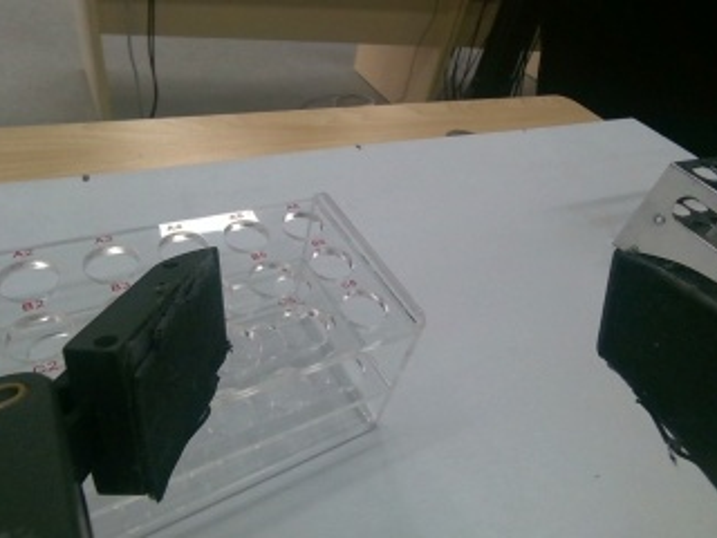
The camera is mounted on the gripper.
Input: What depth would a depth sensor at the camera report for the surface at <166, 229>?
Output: 18.1 centimetres
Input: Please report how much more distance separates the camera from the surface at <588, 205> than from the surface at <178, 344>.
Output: 33.3 centimetres
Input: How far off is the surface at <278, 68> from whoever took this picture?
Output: 215.4 centimetres
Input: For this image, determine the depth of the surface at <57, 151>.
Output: 34.5 centimetres
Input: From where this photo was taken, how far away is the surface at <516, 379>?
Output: 25.5 centimetres
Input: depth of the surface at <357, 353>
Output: 16.1 centimetres
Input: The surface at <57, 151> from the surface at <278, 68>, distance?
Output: 198.4 centimetres
